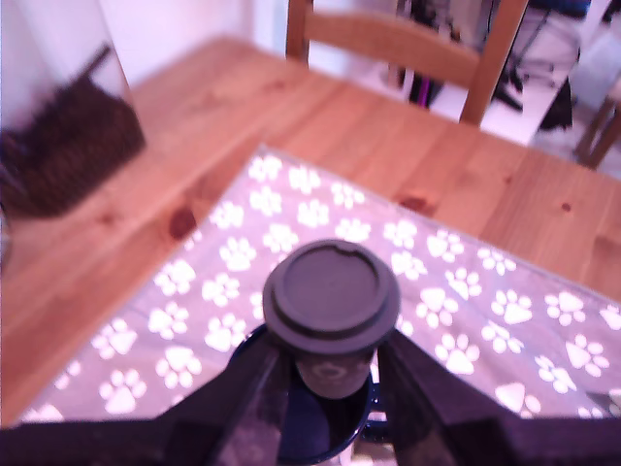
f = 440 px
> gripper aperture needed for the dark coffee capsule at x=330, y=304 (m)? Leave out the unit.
0.030
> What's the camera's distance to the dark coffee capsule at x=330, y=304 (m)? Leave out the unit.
0.101
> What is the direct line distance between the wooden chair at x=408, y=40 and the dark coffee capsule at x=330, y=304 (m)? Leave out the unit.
0.623
